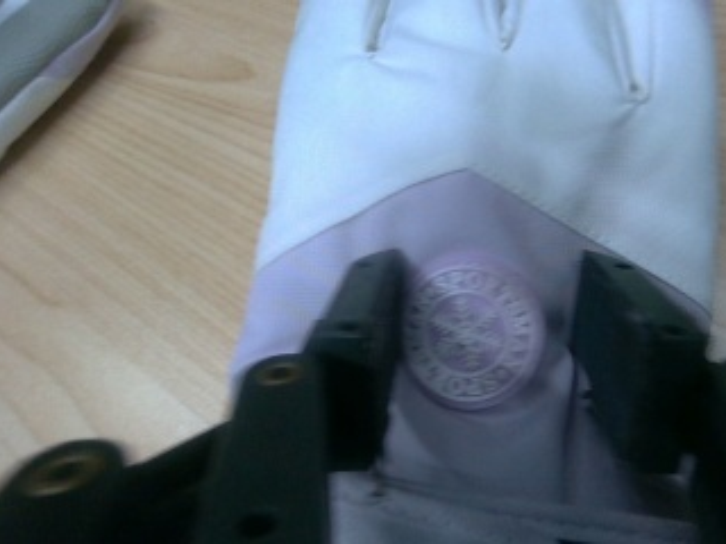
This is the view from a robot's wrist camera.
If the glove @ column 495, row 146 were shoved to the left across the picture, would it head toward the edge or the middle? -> The middle.
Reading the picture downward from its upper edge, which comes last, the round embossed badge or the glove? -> The round embossed badge.
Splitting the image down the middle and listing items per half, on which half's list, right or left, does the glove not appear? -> Left.
